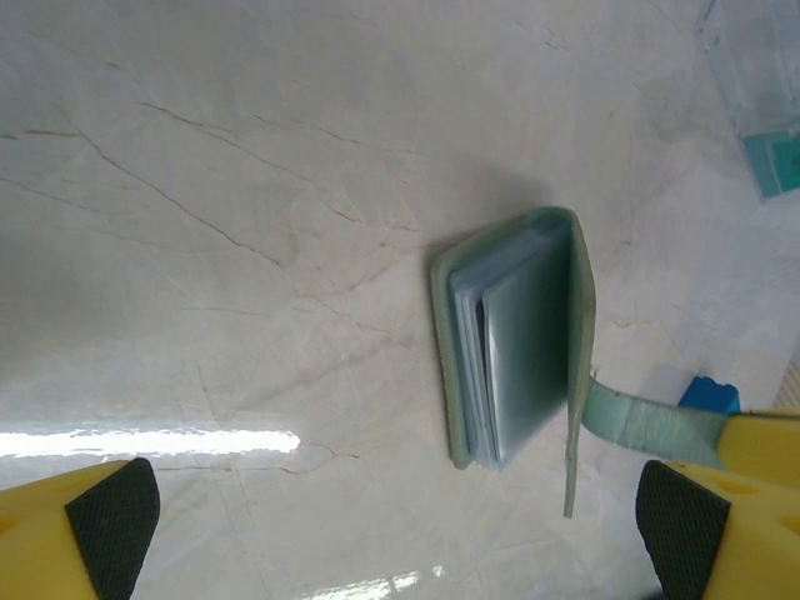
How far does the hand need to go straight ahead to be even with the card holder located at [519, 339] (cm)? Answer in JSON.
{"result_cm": 10.1}
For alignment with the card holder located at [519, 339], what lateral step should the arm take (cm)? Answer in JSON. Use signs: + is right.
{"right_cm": 5.0}
